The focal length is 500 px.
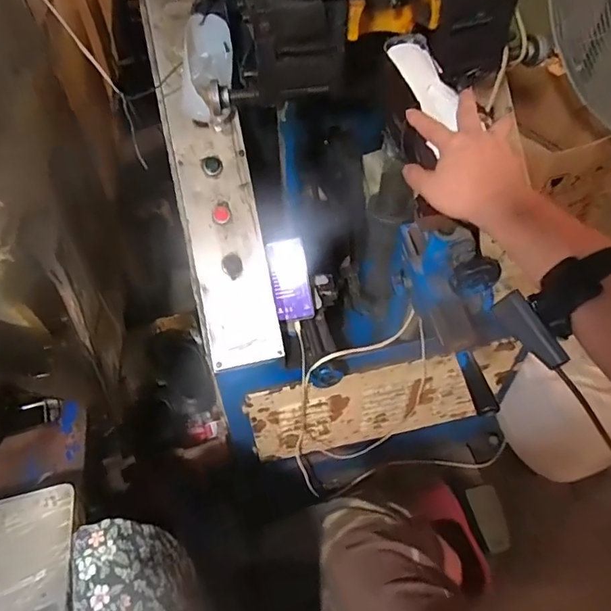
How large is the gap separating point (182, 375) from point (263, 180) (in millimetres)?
536

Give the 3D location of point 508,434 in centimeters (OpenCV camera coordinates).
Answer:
(56.3, 35.7, 141.1)

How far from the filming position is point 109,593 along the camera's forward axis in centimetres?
49.2

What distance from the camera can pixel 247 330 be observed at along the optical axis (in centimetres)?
87.4

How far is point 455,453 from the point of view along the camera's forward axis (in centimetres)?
139.9

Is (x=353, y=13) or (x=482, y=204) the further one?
(x=353, y=13)

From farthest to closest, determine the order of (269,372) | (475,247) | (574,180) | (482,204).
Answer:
1. (574,180)
2. (269,372)
3. (475,247)
4. (482,204)

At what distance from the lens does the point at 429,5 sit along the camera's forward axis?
0.623m

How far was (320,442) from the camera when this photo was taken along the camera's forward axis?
113.5cm

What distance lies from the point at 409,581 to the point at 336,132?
2.731 feet

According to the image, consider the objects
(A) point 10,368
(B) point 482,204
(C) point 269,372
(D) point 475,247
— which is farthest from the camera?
(C) point 269,372

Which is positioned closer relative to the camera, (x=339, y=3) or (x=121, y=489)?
(x=339, y=3)

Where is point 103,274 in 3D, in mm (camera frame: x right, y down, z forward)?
(-351, -54, 846)

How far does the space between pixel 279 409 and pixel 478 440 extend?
715mm

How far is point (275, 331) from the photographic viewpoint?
881 mm

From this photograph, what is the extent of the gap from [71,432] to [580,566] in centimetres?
127.5

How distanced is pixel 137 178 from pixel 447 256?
1.230 meters

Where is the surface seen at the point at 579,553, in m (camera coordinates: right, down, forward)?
(0.691, 0.625, 1.304)

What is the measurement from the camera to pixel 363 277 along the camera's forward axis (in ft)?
3.084

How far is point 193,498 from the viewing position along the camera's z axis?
4.189ft

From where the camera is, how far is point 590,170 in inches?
48.06

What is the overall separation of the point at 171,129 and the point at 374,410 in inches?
26.97
